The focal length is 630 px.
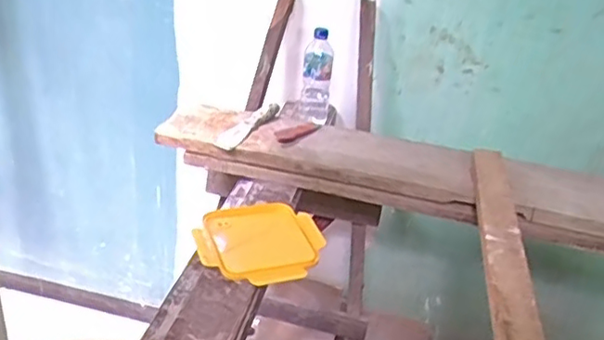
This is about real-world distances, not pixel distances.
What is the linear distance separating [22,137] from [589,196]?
1.545 meters

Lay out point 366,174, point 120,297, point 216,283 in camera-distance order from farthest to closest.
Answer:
point 120,297 → point 366,174 → point 216,283

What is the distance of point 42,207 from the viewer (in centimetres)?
196.3

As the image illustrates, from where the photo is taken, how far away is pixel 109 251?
6.570 feet

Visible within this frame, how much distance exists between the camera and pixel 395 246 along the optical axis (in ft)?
5.686

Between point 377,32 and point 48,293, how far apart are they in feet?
4.595

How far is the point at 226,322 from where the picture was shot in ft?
2.895

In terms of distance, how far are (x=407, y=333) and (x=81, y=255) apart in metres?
1.062

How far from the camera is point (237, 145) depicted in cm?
121.3

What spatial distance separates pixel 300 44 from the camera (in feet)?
5.204

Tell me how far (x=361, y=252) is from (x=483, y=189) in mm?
528

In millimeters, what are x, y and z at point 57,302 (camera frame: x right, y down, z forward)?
(-828, 449, 2121)

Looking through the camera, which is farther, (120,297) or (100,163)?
(120,297)

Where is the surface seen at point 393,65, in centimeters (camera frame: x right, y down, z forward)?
(23.7, -26.9, 162.8)

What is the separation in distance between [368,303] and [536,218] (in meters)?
0.794

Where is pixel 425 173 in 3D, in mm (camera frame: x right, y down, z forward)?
(238, 6, 1220)

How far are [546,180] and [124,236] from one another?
1.277 m

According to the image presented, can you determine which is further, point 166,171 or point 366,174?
point 166,171

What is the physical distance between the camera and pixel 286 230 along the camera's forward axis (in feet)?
3.461

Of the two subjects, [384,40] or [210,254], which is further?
[384,40]

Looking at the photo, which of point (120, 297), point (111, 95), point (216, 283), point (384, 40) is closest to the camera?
point (216, 283)

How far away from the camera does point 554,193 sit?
115.9cm

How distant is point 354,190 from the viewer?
119.6cm
